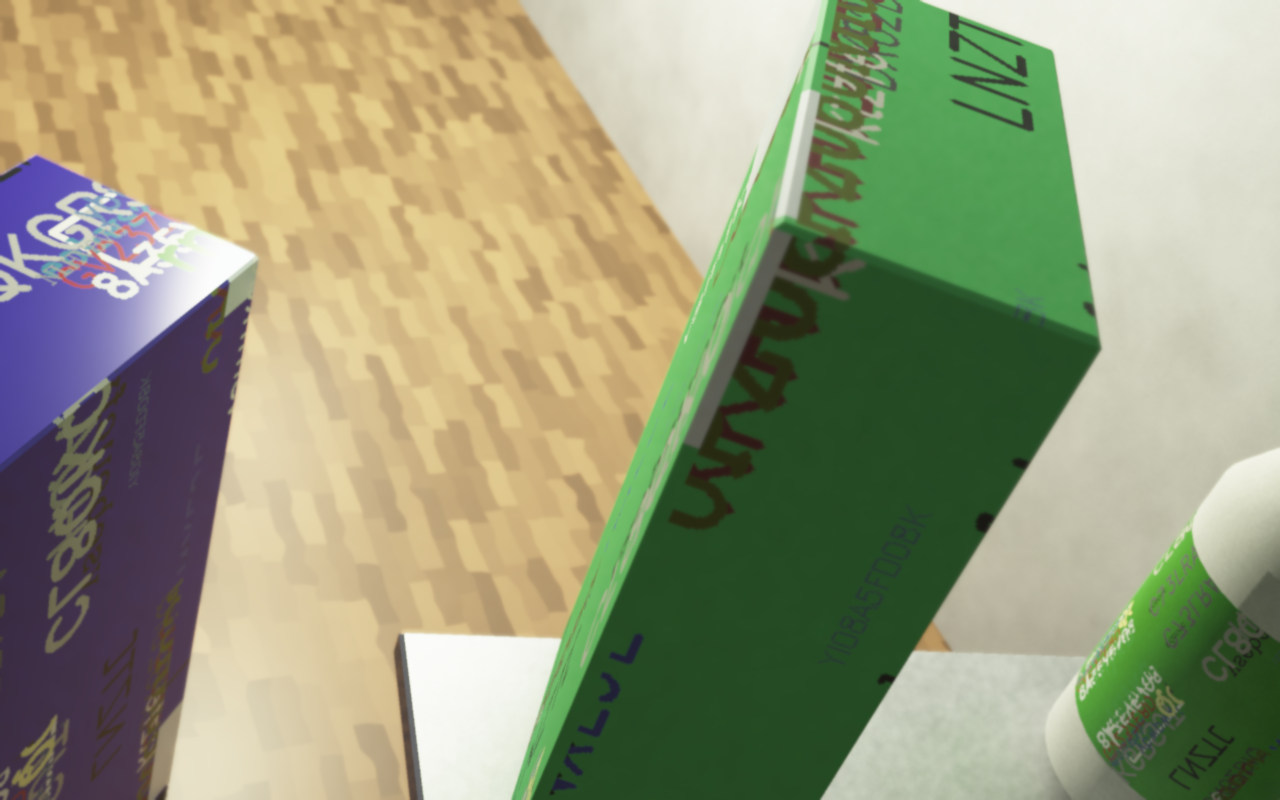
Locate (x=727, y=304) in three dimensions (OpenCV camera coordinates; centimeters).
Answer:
(1.1, -1.2, 18.1)

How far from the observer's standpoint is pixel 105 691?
14.06 inches

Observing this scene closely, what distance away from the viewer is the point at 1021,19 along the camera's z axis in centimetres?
56.0

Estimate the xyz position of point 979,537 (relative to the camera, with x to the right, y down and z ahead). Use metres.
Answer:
(0.041, 0.017, 0.173)

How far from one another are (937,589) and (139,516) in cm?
21.3

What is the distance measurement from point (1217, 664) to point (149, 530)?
0.238m

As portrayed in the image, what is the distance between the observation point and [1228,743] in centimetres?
29.6

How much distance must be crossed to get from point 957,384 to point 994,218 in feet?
0.076

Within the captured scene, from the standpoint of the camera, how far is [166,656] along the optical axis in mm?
390

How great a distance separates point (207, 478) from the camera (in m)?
0.360

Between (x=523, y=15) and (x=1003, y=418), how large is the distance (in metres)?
0.856

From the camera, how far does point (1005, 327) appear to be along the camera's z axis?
6.16 inches

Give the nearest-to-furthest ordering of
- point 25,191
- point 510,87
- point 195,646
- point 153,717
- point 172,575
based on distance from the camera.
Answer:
point 25,191
point 172,575
point 153,717
point 195,646
point 510,87

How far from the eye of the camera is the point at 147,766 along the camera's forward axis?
16.45 inches

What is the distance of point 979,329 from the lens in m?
0.157

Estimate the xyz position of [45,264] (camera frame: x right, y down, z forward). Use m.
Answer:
(-0.126, -0.029, 0.303)

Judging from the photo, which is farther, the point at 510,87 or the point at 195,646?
the point at 510,87

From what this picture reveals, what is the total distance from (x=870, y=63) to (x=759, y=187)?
0.074 feet

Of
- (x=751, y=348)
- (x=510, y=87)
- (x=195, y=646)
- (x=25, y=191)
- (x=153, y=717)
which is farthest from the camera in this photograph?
(x=510, y=87)

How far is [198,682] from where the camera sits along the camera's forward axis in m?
0.480

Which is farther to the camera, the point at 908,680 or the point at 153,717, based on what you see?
the point at 153,717

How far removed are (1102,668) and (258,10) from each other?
69.8 cm
